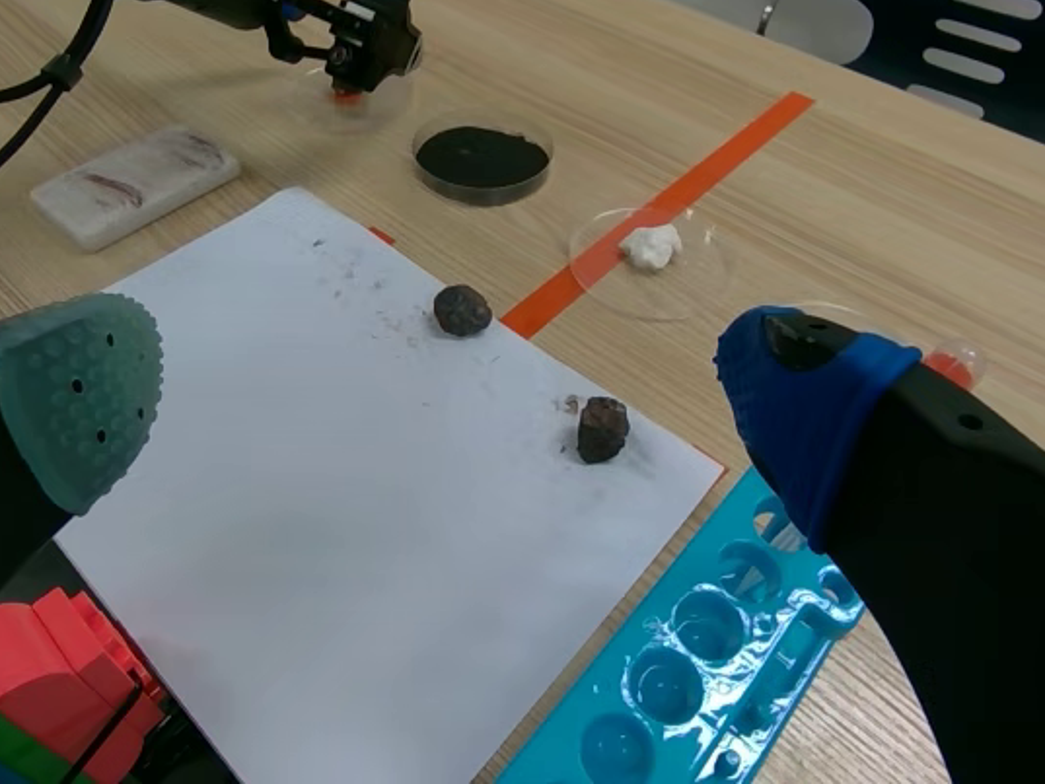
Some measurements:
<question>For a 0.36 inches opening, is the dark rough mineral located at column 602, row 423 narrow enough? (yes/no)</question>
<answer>No.</answer>
